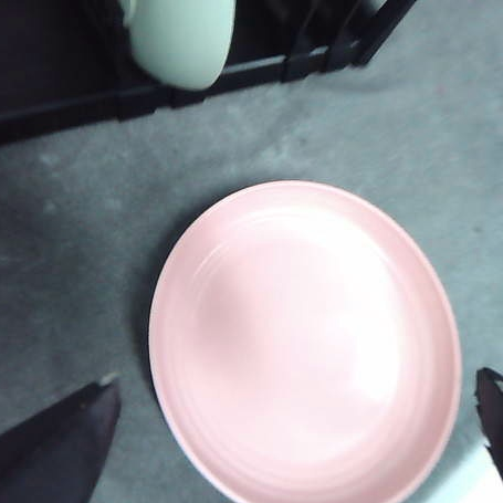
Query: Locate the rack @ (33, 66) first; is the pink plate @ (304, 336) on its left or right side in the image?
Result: right
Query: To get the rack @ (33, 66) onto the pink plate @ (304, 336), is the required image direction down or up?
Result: down
